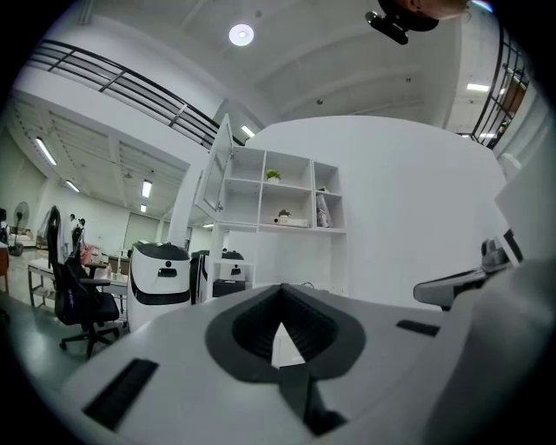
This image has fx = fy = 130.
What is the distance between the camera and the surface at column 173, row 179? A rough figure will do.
That's 98 inches.
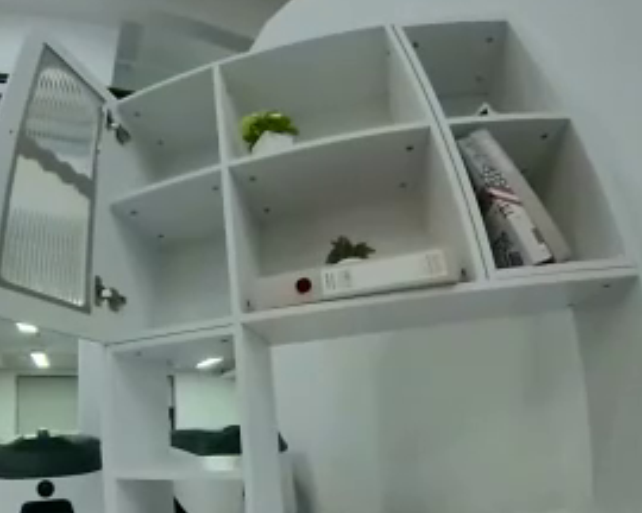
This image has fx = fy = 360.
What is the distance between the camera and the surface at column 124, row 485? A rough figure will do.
That's 20 inches.
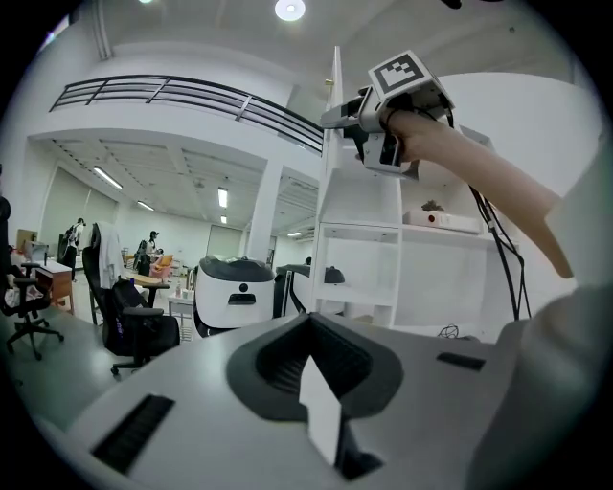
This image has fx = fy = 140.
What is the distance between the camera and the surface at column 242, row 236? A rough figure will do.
That's 208 inches.
